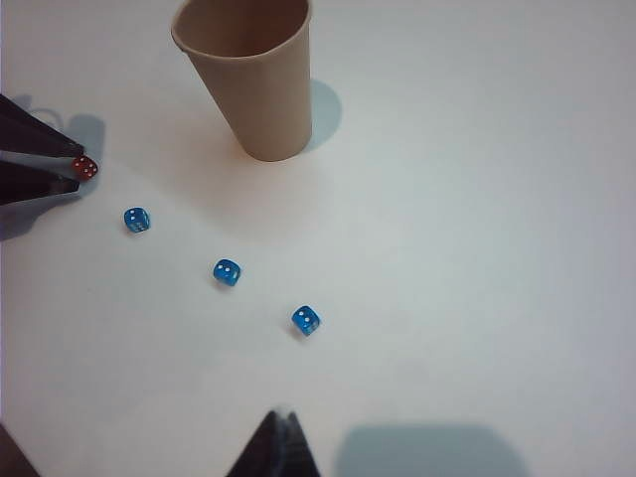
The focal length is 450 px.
Q: Is the small translucent red dice further left than the gripper is?
A: yes
Q: How far does the hand need to go straight ahead to be even with the cup? Tell me briefly.
A: 0.245 m from the fingertips.
Q: In the camera on the hand, the cup is how much up or down from the gripper center line? Tell me briefly.
A: 0.034 m up relative to the gripper axis.
Q: I need the approach-axis distance from the fingertips to the small translucent red dice. Tell me briefly.
A: Approximately 0.225 m.
Q: Compute the distance from the fingertips to the blue die at (305, 318). Tell me briefly.
A: Close to 0.146 m.
Q: Is the cup located at the right of the gripper, in this picture?
A: no
